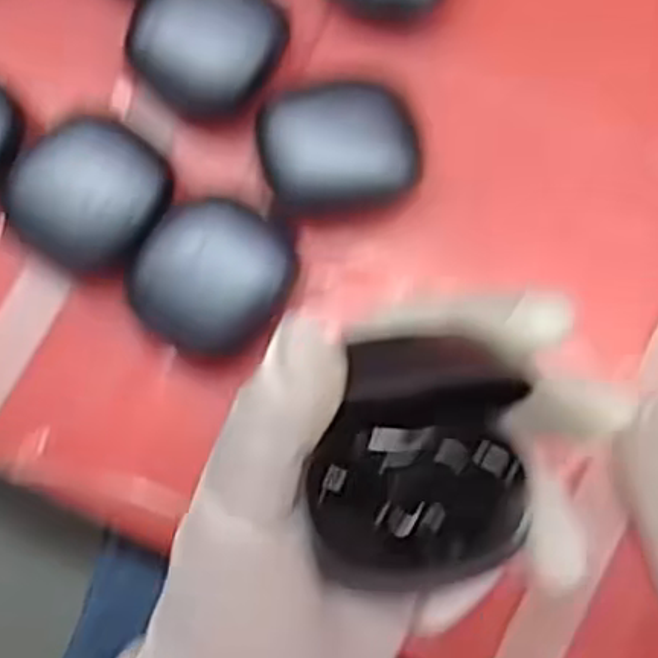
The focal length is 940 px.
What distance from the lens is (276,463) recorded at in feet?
0.657

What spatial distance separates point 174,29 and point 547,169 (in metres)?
0.143

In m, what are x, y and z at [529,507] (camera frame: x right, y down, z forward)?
(0.049, 0.043, 0.231)

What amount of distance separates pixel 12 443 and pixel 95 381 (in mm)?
36

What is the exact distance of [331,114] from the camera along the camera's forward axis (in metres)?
0.312

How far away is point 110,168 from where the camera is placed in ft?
1.023

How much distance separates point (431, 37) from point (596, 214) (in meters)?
0.089

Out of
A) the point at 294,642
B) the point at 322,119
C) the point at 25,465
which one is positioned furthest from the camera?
the point at 25,465

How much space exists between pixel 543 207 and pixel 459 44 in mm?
68

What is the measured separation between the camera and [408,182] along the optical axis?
0.320m

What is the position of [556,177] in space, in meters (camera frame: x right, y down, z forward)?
(0.084, -0.056, 0.339)

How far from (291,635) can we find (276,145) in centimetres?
16.4

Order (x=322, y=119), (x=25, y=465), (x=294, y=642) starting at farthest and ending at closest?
(x=25, y=465) → (x=322, y=119) → (x=294, y=642)

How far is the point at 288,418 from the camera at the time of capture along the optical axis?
0.649 feet

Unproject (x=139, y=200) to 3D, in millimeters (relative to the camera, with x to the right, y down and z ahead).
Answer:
(-64, -44, 315)

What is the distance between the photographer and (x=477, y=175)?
1.108ft

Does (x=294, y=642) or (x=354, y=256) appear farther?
(x=354, y=256)

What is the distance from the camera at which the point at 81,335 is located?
0.338 m

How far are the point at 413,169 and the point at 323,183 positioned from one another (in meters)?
0.032

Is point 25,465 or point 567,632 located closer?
point 567,632

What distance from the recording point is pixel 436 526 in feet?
0.760

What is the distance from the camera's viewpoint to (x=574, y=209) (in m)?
0.338

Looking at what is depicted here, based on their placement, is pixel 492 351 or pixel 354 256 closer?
pixel 492 351
